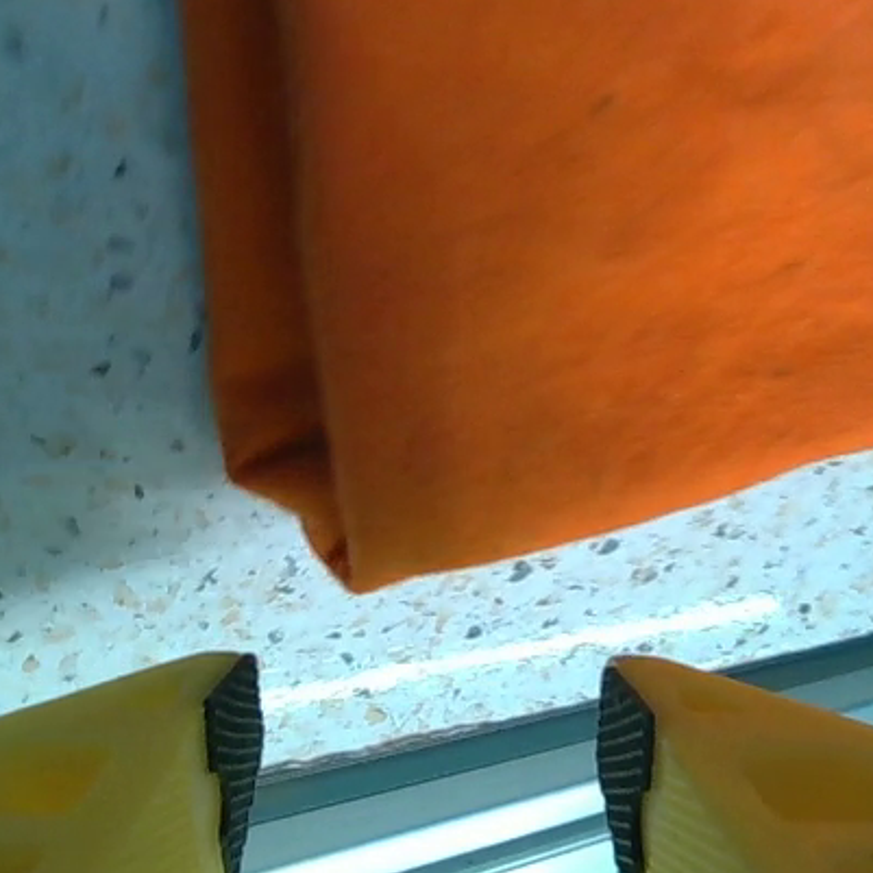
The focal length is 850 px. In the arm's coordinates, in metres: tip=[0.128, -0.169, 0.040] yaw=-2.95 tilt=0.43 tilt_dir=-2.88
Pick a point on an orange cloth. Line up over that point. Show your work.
Orange cloth: at (634, 190)
Going straight down, the gripper lands at: (360, 585)
Offset right in the picture ~ 0.038 m
Offset up in the picture ~ 0.048 m
Picture right, in the arm's axes = (cos(yaw), sin(yaw)) = (cos(-2.95), sin(-2.95)) = (-0.982, -0.190)
Picture up, in the arm's axes = (-sin(yaw), cos(yaw)) = (0.190, -0.982)
Move = offset right * picture right + offset up * picture up = 0.038 * (-0.982, -0.190) + 0.048 * (0.190, -0.982) = (-0.028, -0.054) m
Goal = tip + move = (0.128, -0.169) + (-0.028, -0.054) = (0.100, -0.223) m
Distance to move = sqrt((-0.028)**2 + (-0.054)**2) = 0.061 m
Lined up to begin with (within 0.02 m)? 0.061 >= 0.02, so no
